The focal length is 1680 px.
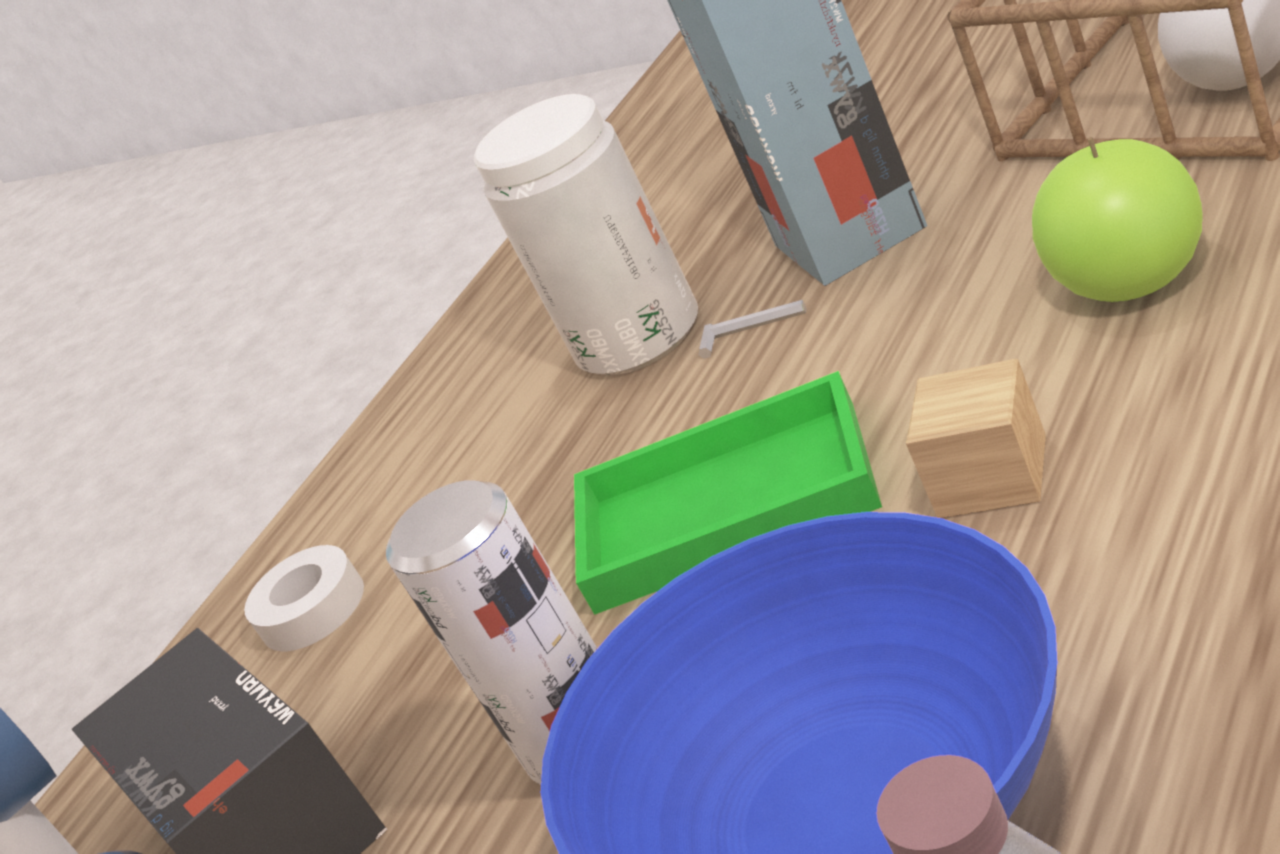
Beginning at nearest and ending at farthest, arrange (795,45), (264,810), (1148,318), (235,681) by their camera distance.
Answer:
(264,810)
(235,681)
(1148,318)
(795,45)

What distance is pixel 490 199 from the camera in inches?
36.40

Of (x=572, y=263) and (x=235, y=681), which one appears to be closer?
(x=235, y=681)

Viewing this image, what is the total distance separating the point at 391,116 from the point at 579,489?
3.56 meters

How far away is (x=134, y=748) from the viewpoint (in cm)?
74.2

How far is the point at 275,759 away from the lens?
69.8 cm

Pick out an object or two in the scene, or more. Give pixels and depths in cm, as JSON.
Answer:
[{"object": "hex key", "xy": [747, 324], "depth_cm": 94.9}, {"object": "jar", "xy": [586, 235], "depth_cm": 91.6}]

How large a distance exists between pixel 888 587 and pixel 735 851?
120 mm

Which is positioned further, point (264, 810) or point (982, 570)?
point (264, 810)

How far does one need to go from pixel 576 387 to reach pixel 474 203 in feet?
8.69

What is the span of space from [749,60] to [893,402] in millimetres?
199

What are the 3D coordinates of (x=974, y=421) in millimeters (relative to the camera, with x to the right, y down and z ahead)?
(142, -2, 717)

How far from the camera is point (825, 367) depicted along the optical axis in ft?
2.91

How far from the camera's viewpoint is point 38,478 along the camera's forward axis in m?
3.38

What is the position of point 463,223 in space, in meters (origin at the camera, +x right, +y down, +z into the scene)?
(-0.368, -0.424, 3.512)

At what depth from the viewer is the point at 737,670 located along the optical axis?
2.249ft

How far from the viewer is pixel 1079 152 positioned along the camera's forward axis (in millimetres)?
809

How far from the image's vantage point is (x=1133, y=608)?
65.8 cm
